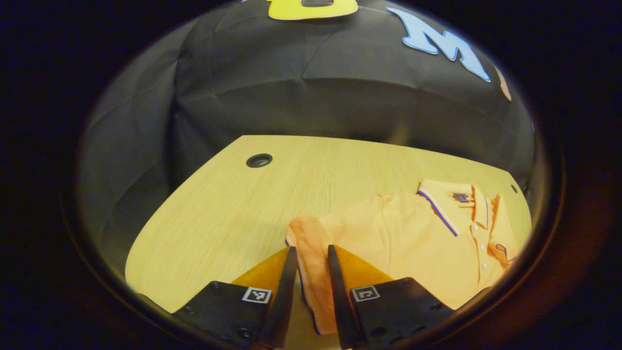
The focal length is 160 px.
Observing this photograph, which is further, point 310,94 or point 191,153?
point 191,153

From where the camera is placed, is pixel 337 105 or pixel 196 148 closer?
pixel 337 105

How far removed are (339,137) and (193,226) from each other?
15.94 inches

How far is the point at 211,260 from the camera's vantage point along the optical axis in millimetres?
123

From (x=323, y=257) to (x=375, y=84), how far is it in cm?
41.6

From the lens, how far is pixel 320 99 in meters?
0.358

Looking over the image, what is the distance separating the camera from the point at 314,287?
100 millimetres

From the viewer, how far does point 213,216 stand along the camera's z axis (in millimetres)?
175

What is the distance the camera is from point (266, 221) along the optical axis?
0.567ft

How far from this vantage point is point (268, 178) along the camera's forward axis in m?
0.247

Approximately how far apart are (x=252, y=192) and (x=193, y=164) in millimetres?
668

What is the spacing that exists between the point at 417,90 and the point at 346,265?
1.464 feet

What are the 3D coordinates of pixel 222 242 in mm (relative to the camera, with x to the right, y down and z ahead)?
(-102, 83, 144)

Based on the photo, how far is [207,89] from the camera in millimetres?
388

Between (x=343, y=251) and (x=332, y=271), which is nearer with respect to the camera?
(x=332, y=271)

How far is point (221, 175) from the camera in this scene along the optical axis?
10.06 inches

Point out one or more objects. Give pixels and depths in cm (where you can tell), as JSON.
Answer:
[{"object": "orange polo shirt", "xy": [404, 233]}, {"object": "wooden table", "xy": [233, 204], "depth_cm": 19.4}]

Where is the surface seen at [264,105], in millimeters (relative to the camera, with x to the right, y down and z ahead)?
(-141, -249, 401)
